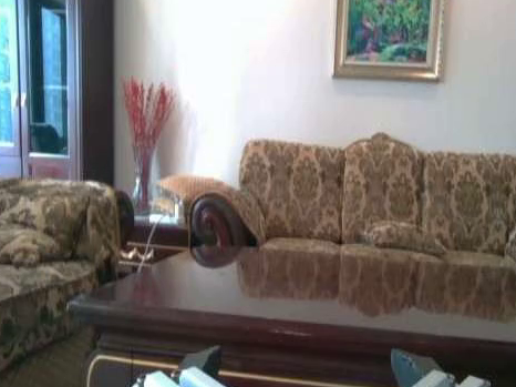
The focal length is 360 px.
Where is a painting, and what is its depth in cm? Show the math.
Location: (391, 10)
Endpoints: (338, 19), (442, 25)
Span in pixels = sqrt((442 - 338)^2 + (25 - 19)^2) = 104 px
True span: about 76.9 cm
Distance = focal length * true span / span in pixels = 360 * 76.9 / 104 = 266.2 cm
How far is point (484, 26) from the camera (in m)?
2.64
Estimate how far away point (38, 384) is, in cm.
119.8
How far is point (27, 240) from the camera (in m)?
1.27
